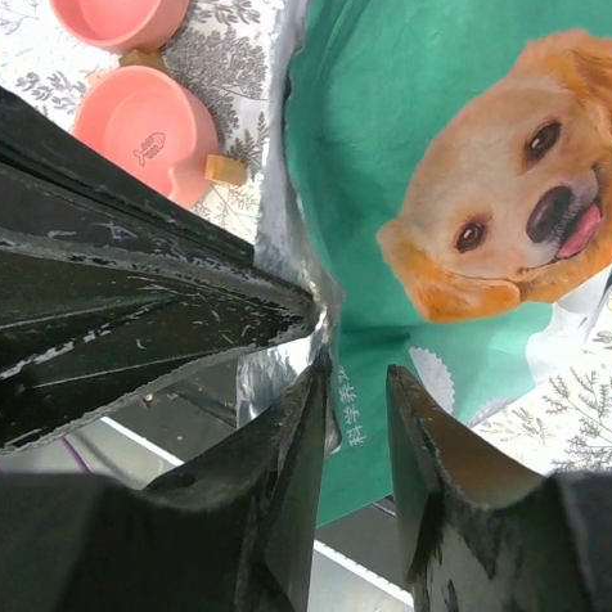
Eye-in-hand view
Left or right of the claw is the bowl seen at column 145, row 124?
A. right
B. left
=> B
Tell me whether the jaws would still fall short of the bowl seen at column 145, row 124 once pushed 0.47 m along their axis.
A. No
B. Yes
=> A
